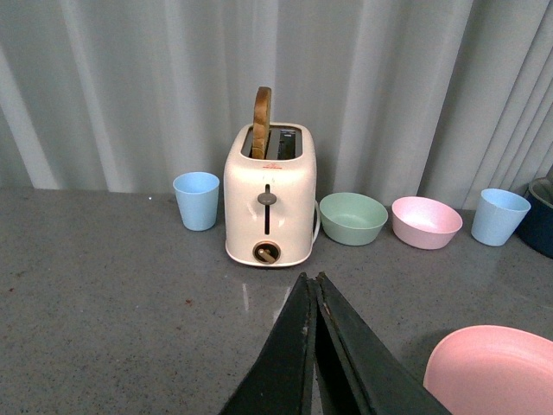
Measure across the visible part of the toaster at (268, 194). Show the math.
Physical size ≈ 12.3 cm
Edges: (224, 196), (314, 193)
Apparent size = √((314 - 224)² + (196 - 193)²) = 90 px
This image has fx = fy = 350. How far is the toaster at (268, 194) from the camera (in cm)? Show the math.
Depth = focal length × physical size / apparent size = 350 × 12.3 / 90 = 47.8 cm
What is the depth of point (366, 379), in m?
0.061
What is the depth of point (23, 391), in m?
0.352
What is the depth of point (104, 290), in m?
0.477
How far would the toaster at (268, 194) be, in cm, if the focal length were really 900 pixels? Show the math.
Depth = focal length × physical size / apparent size = 900 × 12.3 / 90 = 123.0 cm
